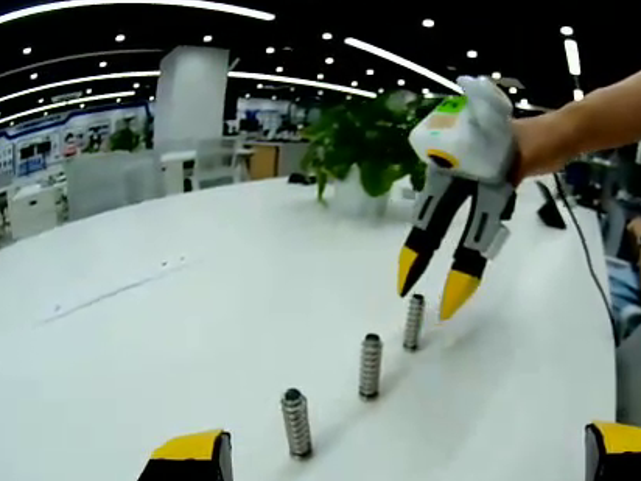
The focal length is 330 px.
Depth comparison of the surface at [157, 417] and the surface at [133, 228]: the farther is the surface at [133, 228].
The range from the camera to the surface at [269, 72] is 594.9 centimetres.
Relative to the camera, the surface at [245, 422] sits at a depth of 22.1 centimetres.
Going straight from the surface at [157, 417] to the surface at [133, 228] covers 61.0 centimetres.
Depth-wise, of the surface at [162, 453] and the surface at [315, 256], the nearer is the surface at [162, 453].
